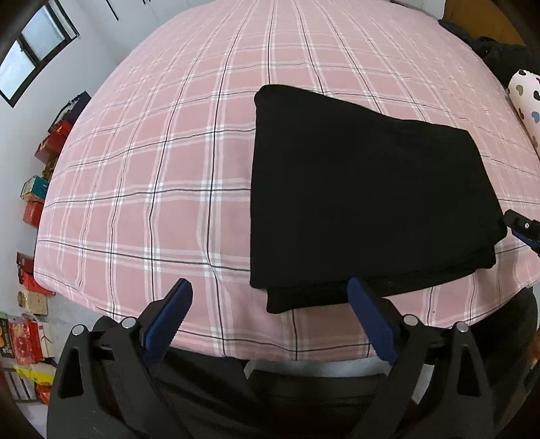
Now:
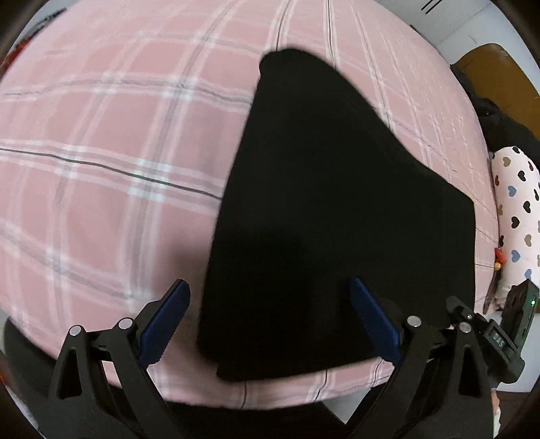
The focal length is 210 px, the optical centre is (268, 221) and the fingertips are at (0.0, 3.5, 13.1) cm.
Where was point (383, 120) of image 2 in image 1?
[368, 103]
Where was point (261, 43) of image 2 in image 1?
[258, 82]
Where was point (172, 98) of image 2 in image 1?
[211, 141]
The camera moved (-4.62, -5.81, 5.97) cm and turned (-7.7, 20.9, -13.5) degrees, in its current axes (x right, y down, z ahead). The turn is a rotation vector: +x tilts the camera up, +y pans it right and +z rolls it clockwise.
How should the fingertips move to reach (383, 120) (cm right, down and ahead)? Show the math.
In image 1: (368, 103)
Lens distortion: too large to triangulate
Depth by eye: about 21.2 cm
Right of the camera: about 14.4 cm
Down from the camera: about -12.6 cm
From the fingertips = (right, down, depth) - fingertips = (14.4, -12.6, 21.2) - (0.0, 3.5, 13.1) = (14.4, -16.1, 8.1) cm
Between the fingers? no
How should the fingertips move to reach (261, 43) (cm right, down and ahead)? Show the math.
In image 1: (258, 82)
Lens distortion: too large to triangulate
Depth by eye: about 17.9 cm
Right of the camera: about -0.8 cm
Down from the camera: about -20.8 cm
From the fingertips = (right, down, depth) - fingertips = (-0.8, -20.8, 17.9) - (0.0, 3.5, 13.1) = (-0.8, -24.3, 4.8) cm
Between the fingers? no
